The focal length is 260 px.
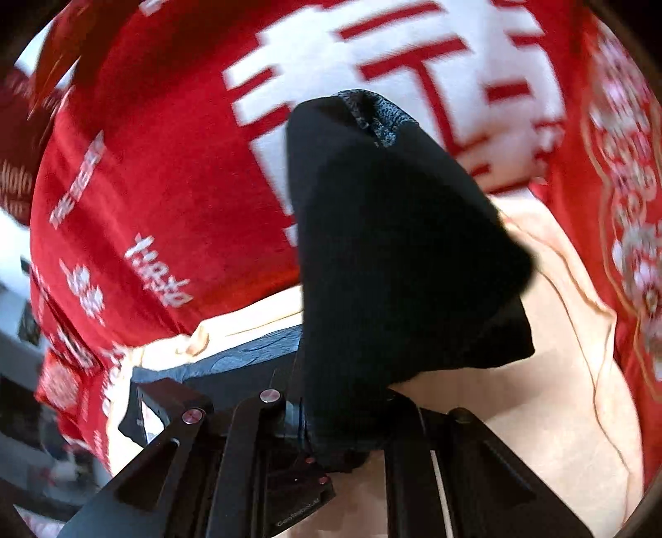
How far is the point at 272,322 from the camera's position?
1.107 ft

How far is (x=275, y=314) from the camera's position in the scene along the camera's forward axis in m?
0.342

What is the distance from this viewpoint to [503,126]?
0.175m

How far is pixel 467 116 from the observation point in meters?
0.174

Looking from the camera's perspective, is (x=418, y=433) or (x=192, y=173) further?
(x=192, y=173)

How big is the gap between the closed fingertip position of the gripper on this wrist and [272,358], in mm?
186

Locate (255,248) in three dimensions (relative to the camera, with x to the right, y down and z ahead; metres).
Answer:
(-0.080, -0.036, 0.282)

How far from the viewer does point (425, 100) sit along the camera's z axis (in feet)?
0.566

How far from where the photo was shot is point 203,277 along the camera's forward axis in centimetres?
32.2

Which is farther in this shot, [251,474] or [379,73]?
[379,73]

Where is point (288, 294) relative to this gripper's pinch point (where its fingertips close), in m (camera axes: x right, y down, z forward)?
(-0.053, -0.017, 0.215)

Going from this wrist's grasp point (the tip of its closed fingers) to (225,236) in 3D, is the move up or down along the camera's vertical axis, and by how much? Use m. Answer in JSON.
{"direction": "up", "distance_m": 0.086}

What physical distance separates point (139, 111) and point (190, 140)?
4.02 inches

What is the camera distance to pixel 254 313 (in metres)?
0.366

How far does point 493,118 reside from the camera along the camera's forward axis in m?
0.170

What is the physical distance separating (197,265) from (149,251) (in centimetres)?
9.6

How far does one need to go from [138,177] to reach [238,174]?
0.532 ft

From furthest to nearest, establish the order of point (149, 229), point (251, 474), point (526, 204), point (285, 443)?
point (149, 229), point (526, 204), point (285, 443), point (251, 474)

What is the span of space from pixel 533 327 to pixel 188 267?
403mm

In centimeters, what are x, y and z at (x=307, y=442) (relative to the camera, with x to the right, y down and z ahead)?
(-0.6, 5.2, 7.0)

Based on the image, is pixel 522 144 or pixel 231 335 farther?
pixel 231 335

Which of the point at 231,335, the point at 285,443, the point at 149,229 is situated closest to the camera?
the point at 285,443

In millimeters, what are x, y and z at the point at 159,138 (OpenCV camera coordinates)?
(-196, -167, 219)

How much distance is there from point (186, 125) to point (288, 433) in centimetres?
29.4

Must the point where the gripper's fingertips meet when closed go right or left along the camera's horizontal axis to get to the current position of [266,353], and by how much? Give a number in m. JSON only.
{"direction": "left", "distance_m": 0.075}

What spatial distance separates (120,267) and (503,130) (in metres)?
0.630

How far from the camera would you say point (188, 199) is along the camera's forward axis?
25.4cm
